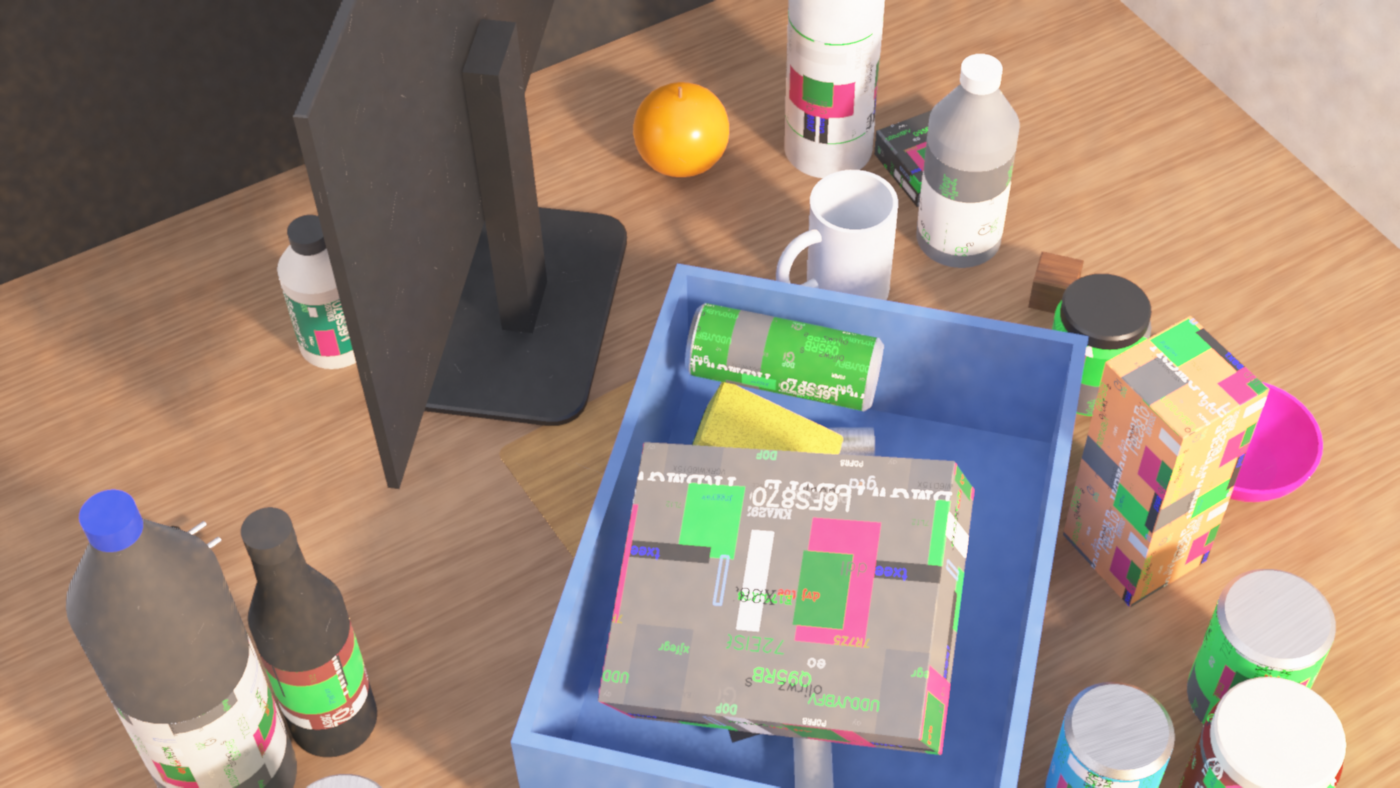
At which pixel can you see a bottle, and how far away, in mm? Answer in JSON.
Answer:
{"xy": [968, 168], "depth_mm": 1426}

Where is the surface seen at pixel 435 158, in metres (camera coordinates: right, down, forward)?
(-0.174, -0.155, 1.218)

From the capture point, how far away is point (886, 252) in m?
1.439

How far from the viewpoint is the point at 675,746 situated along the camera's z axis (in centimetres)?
124.7

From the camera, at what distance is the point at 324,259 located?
138.4 centimetres

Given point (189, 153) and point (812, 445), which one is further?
point (189, 153)

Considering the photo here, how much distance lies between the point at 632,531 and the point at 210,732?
0.287 m

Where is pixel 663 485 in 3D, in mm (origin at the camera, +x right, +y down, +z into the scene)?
(-24, 59, 1197)

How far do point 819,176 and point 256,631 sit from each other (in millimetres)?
664

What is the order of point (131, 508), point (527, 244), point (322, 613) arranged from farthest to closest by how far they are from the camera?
1. point (527, 244)
2. point (322, 613)
3. point (131, 508)

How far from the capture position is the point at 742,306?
1.364 m

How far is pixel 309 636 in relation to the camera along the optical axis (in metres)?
1.139

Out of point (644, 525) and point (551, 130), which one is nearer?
point (644, 525)

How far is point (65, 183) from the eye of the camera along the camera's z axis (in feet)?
4.869

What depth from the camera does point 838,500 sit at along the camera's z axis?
1.153 metres

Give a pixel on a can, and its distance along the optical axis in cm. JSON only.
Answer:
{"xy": [784, 356], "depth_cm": 129.2}

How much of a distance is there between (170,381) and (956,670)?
2.128 feet

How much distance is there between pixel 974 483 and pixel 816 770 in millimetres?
278

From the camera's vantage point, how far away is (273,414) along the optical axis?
1432 millimetres
